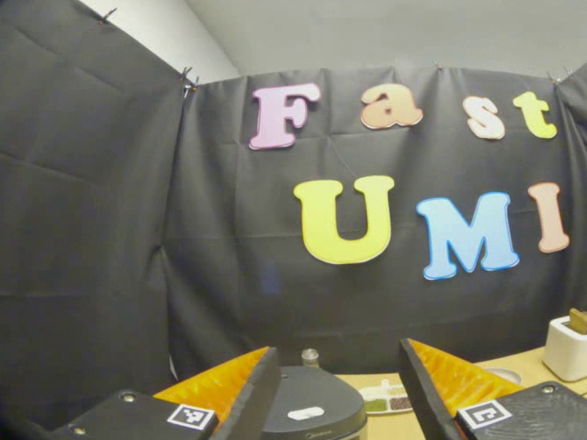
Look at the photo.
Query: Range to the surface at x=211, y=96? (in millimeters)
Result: 1371
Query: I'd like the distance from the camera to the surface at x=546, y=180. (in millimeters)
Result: 867
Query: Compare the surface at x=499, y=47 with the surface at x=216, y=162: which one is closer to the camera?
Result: surface at x=216, y=162
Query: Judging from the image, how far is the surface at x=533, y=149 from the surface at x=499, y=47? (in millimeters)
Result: 2355
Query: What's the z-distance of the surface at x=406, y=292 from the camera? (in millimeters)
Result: 949
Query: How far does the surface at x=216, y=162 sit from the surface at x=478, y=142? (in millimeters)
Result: 1164
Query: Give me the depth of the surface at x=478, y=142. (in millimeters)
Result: 982
